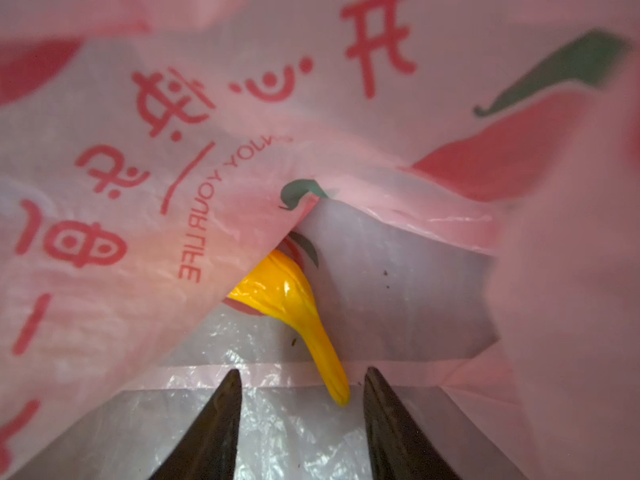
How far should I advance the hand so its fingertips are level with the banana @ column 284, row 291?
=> 4.0 cm
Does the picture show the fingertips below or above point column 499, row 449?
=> above
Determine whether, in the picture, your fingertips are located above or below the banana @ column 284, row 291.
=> below
